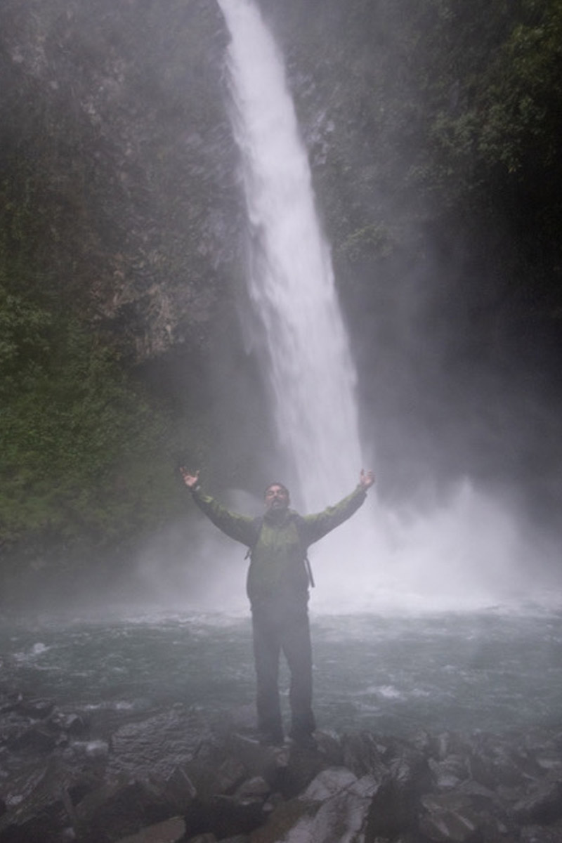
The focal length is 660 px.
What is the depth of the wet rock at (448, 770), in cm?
560.5
